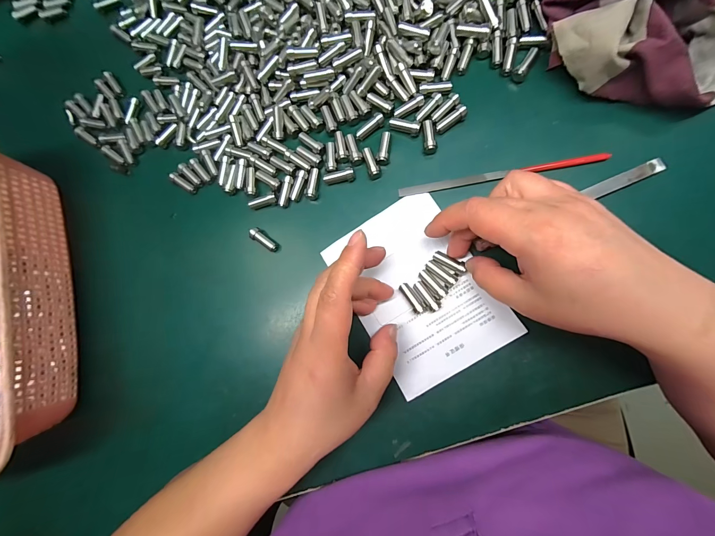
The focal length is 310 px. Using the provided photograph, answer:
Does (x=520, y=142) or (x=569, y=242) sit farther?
(x=520, y=142)

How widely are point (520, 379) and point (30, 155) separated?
27.20 inches

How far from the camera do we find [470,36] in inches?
9.95

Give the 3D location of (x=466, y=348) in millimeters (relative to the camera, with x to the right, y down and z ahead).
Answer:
(84, 62, 238)

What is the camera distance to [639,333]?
16.0 centimetres

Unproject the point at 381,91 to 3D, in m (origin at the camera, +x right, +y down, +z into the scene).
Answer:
(0.021, -0.153, 0.266)

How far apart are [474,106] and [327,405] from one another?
0.258 meters

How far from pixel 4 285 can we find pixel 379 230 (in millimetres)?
290

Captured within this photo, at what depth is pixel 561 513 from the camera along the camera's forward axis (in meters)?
0.184

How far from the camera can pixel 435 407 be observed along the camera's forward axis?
238mm

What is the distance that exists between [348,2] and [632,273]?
29.7 cm

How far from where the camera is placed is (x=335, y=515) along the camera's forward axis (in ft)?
0.718

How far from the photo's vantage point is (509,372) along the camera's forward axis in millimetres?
234

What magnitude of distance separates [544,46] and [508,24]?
1.38 inches

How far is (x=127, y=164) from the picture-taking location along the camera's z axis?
0.303 m

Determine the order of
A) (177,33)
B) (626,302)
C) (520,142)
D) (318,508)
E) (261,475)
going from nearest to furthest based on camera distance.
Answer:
(626,302), (261,475), (318,508), (520,142), (177,33)

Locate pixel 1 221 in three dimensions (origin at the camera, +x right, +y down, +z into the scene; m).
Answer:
(-0.279, -0.036, 0.243)

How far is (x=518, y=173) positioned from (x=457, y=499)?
220 millimetres

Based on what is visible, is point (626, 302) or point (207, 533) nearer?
point (626, 302)

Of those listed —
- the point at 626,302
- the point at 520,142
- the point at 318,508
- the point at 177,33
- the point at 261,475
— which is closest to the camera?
the point at 626,302

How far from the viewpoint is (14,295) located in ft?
0.790

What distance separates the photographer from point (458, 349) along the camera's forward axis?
0.240 metres

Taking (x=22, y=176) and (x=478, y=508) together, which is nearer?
(x=478, y=508)
